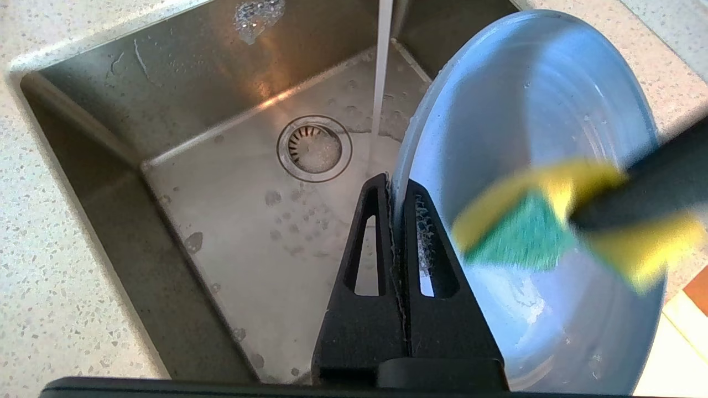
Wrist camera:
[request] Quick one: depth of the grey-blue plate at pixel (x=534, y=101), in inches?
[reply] 7.5 inches.
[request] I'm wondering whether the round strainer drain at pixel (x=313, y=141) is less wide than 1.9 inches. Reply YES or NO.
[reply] NO.
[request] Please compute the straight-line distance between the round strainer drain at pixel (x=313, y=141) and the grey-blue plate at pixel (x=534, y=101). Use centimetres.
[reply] 39.7 centimetres.
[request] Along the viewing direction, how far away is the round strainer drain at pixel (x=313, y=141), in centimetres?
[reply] 55.2 centimetres.
